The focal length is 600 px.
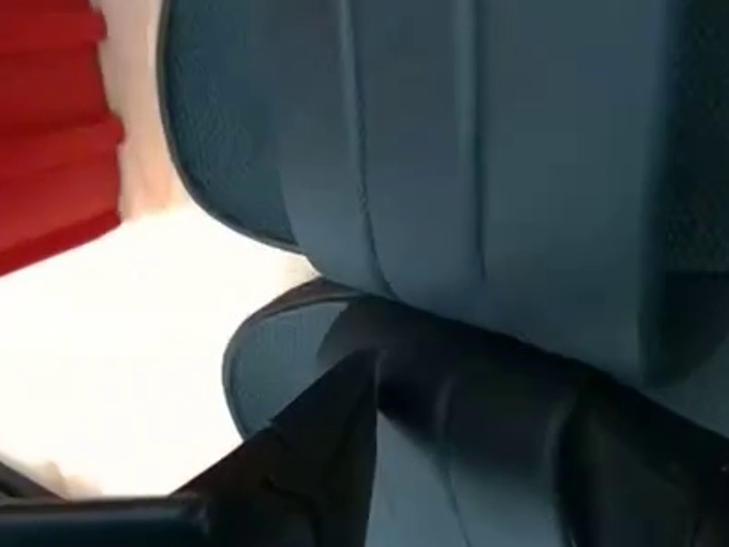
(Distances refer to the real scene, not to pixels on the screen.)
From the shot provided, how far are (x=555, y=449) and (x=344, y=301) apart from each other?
6.2 cm

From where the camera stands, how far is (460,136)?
3.69 inches

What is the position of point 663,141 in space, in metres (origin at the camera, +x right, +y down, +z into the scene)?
(0.041, -0.018, 0.080)

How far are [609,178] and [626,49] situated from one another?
0.057 feet

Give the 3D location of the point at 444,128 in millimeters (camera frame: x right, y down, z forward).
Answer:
(13, -23, 95)

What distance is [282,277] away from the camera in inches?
7.46

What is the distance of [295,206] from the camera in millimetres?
125

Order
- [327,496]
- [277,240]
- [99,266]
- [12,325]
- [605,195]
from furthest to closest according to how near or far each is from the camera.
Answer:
1. [12,325]
2. [99,266]
3. [277,240]
4. [605,195]
5. [327,496]

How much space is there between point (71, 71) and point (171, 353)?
0.108m

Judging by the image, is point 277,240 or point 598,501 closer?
point 598,501

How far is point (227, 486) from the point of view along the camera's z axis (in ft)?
0.199

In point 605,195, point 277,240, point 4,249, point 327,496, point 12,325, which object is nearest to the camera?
point 327,496

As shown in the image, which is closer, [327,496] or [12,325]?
[327,496]

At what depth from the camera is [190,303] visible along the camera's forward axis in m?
0.222

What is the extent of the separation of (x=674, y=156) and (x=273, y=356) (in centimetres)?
10.9

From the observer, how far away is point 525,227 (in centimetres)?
9.3

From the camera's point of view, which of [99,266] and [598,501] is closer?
[598,501]

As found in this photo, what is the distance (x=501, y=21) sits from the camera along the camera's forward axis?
0.083 meters

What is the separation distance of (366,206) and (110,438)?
0.785ft

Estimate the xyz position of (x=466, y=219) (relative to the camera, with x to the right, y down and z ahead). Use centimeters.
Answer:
(1.7, -0.9, 9.9)

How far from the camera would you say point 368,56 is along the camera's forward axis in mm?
99

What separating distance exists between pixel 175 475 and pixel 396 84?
0.237 metres

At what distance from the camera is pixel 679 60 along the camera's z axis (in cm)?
7.7
